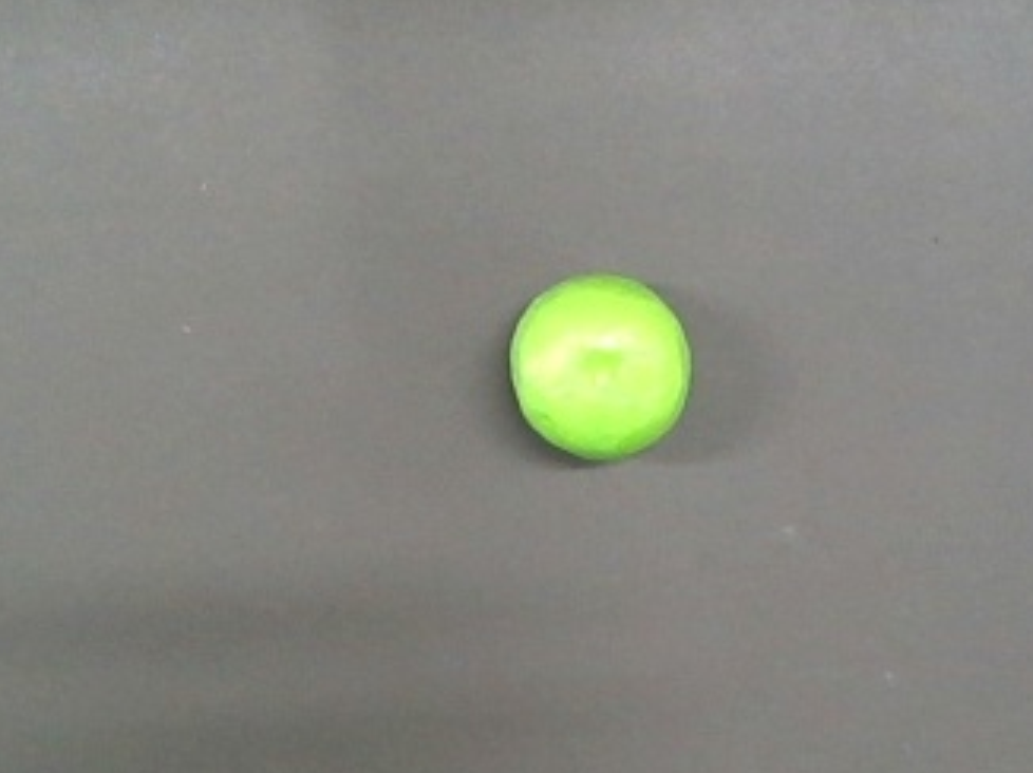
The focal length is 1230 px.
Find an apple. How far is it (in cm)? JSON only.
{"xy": [597, 369], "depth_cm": 48.6}
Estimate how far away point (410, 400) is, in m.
0.566
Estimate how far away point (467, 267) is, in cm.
55.3
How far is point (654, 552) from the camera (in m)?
0.579
